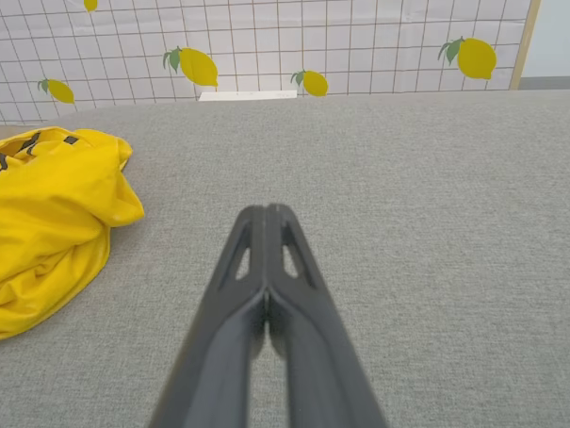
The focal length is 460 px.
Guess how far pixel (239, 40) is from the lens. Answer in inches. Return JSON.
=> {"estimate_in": 36.4}
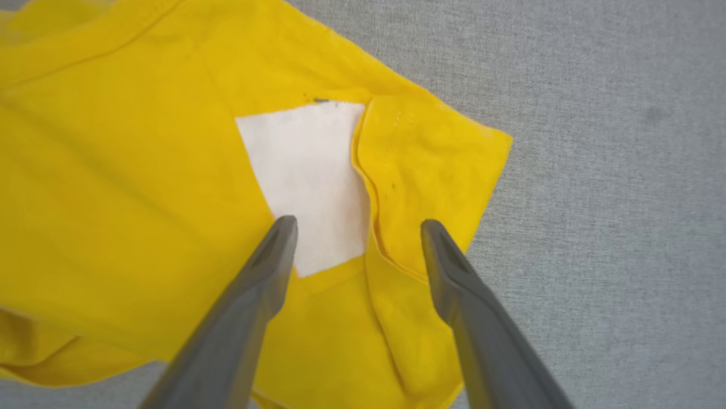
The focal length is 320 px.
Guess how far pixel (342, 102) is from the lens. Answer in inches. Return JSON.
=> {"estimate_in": 4.9}
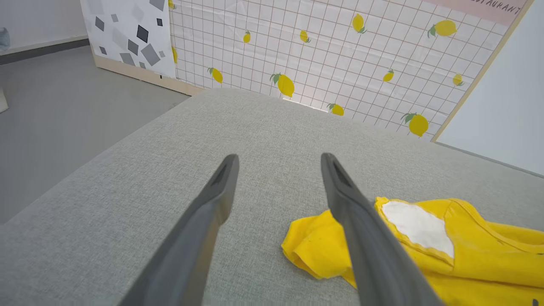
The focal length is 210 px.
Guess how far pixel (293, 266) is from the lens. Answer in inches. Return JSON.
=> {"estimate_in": 6.5}
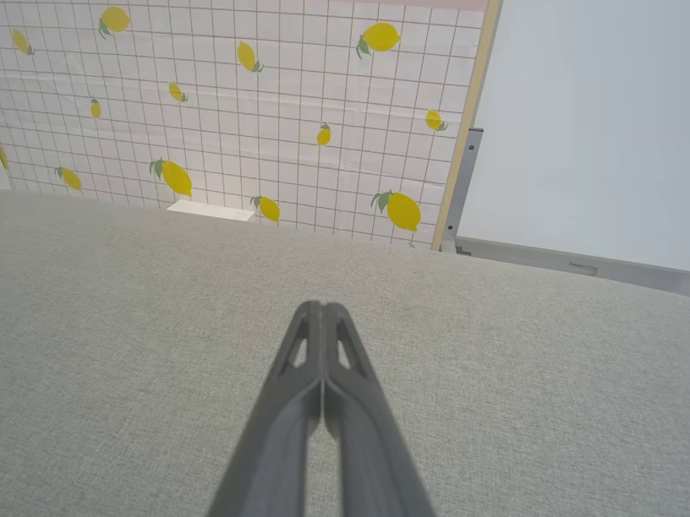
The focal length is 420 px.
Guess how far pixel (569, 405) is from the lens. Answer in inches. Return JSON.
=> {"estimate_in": 12.2}
